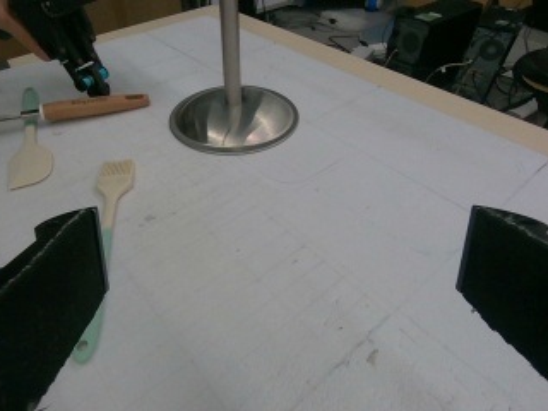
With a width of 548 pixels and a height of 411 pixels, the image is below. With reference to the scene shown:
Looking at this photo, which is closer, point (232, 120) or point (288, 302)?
point (288, 302)

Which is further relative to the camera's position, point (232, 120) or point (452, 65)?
point (452, 65)

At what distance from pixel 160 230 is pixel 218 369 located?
125mm

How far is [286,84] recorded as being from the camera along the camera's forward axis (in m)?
0.488

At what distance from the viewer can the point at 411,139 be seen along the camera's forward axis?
0.402 metres

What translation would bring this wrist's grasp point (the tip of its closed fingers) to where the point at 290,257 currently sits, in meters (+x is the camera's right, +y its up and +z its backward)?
(0.013, -0.033, -0.172)

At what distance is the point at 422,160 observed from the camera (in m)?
0.377

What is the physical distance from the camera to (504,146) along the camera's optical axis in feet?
1.300

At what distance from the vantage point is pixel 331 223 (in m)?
0.311

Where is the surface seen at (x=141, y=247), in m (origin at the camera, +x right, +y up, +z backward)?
(-0.105, -0.033, -0.286)

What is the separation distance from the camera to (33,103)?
1.447 feet

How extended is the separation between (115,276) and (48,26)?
285mm

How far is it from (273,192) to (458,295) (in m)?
0.163

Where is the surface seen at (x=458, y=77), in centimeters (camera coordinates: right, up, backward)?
(77.7, 54.3, -164.7)

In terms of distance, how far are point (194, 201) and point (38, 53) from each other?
0.838 ft

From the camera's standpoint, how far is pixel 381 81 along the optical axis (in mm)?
501

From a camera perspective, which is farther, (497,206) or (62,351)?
(497,206)

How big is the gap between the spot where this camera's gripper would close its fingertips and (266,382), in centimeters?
14.3

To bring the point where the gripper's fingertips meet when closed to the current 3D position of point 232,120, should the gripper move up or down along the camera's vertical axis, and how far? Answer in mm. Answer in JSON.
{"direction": "up", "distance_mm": 99}

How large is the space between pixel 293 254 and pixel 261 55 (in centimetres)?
37.5

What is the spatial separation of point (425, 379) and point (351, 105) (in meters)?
0.317

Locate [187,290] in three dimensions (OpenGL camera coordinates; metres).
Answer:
(-0.062, -0.060, -0.260)

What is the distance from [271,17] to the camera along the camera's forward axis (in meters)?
2.482

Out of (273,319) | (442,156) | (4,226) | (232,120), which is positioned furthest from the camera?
(232,120)

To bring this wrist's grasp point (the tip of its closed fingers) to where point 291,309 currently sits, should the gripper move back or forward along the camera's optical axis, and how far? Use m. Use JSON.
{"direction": "forward", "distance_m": 0.140}

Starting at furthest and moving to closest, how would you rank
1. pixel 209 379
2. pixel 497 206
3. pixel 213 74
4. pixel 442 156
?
pixel 213 74 → pixel 442 156 → pixel 497 206 → pixel 209 379

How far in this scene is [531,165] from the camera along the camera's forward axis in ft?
1.227
